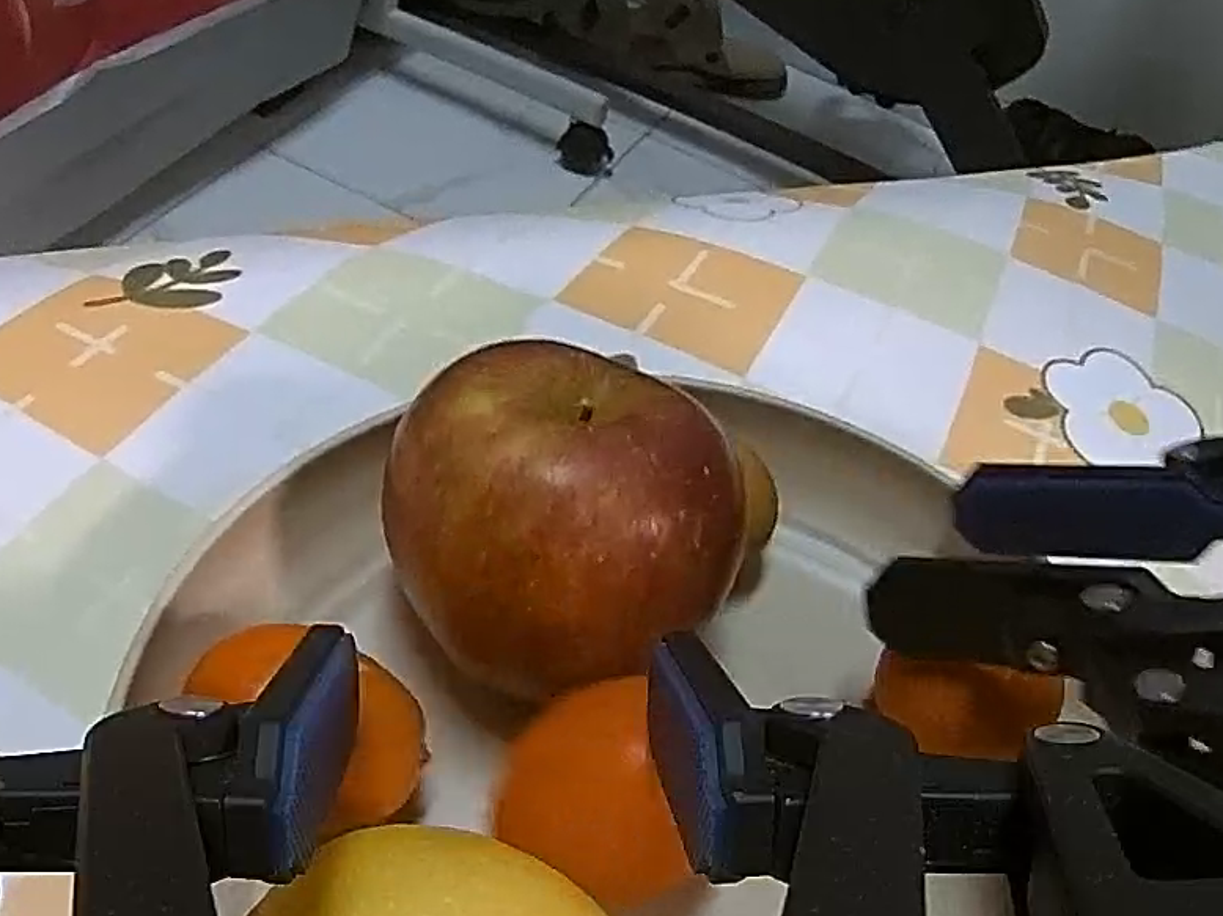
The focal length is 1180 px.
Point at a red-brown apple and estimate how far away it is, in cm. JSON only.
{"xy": [560, 497], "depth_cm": 18.6}
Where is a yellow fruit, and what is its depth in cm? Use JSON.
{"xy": [384, 901], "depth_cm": 13.8}
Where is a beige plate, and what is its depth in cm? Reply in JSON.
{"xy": [297, 553], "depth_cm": 22.0}
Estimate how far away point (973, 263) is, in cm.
34.9
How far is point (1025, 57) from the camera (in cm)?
102.6
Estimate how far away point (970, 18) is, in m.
1.000
